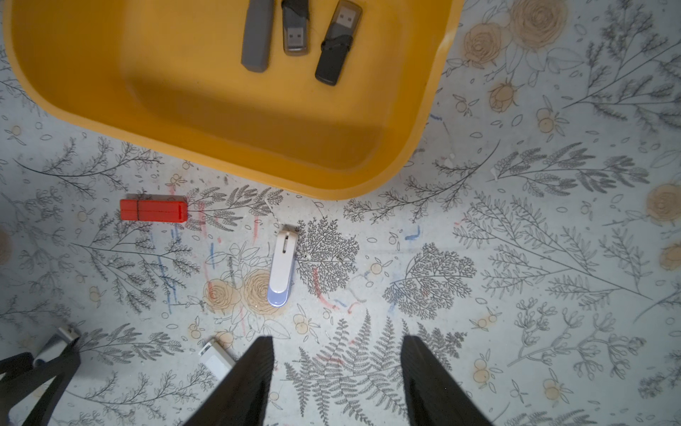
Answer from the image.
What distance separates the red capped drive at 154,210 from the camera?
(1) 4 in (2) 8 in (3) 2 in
(2)
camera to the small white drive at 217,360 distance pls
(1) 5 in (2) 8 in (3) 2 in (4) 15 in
(2)
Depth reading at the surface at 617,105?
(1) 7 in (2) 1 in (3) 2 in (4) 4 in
(1)
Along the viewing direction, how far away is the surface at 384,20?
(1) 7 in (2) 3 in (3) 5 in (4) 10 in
(1)
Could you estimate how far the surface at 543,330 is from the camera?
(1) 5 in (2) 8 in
(2)
